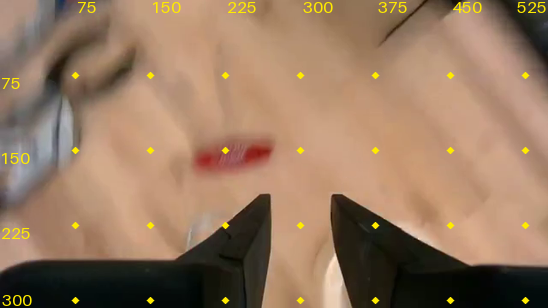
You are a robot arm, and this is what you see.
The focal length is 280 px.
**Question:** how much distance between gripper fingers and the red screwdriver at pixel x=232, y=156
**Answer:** 15.7 centimeters

